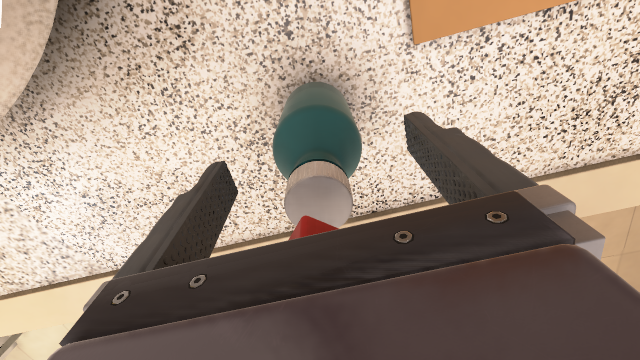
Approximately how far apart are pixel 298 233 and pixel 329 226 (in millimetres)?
12

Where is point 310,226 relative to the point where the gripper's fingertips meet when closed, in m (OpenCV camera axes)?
(-0.001, 0.030, -0.089)

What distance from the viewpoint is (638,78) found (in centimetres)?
26.9

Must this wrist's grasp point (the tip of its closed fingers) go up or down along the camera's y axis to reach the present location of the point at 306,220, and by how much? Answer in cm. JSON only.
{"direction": "down", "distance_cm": 2.8}

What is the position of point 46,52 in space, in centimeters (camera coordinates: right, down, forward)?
(-23.0, -10.7, 25.0)

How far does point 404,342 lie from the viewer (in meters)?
0.046

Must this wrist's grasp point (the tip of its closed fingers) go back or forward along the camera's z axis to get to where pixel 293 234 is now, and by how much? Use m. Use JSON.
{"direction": "back", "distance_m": 0.085}

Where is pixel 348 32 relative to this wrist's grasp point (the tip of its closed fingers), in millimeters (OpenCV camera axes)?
(26, -107, 62)

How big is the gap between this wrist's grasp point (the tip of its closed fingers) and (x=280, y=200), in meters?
0.147

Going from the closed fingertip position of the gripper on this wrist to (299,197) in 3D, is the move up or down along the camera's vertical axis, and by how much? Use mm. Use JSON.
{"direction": "down", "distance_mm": 23}

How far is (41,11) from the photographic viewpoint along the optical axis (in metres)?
0.156

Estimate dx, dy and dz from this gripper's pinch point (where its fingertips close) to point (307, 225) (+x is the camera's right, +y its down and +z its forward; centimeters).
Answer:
(-0.2, 3.0, -8.9)

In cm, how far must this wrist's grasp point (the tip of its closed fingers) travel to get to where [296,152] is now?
2.0

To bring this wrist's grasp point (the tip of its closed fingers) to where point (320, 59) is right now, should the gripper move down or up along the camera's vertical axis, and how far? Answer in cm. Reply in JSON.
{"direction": "up", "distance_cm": 8.9}

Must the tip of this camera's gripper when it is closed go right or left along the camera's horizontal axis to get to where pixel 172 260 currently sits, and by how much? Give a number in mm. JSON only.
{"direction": "left", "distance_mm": 54}

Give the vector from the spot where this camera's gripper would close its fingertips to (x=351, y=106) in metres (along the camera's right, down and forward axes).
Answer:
(0.031, -0.053, 0.091)

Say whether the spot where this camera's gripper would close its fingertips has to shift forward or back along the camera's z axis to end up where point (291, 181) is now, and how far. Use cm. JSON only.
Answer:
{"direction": "back", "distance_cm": 4.6}

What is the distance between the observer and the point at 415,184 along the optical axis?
0.315 metres
